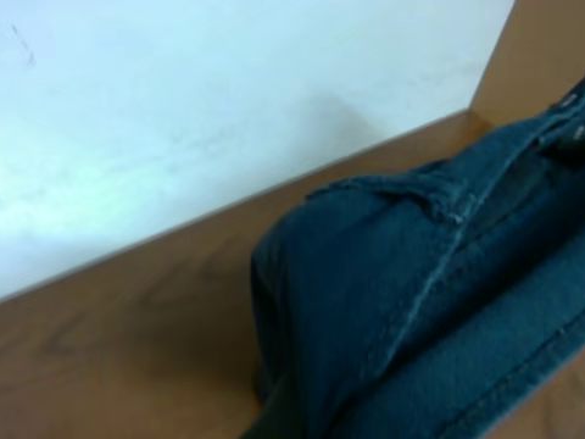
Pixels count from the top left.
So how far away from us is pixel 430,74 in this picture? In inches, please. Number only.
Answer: 31.7
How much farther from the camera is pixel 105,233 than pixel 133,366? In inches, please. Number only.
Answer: 3.2
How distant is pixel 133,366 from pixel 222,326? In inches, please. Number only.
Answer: 4.4
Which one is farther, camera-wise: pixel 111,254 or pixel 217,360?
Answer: pixel 111,254
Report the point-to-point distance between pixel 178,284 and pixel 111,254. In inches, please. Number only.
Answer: 4.5
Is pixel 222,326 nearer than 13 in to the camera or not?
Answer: no
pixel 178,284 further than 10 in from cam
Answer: yes
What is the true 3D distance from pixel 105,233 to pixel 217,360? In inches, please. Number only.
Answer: 9.4
